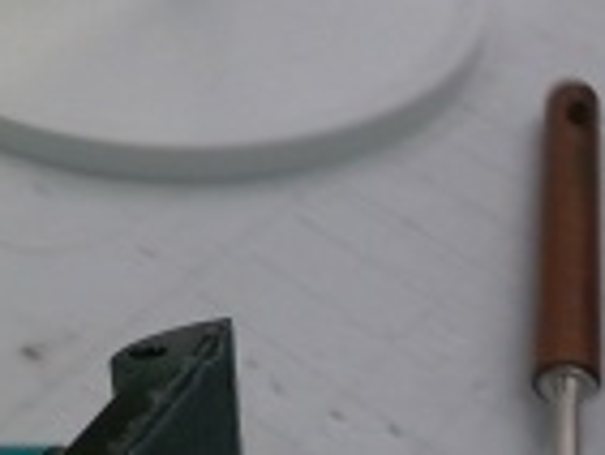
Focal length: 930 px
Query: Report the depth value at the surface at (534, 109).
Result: 315 millimetres
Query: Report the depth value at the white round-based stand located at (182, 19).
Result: 323 millimetres
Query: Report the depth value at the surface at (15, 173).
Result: 282 millimetres
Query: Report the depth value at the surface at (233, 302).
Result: 248 millimetres
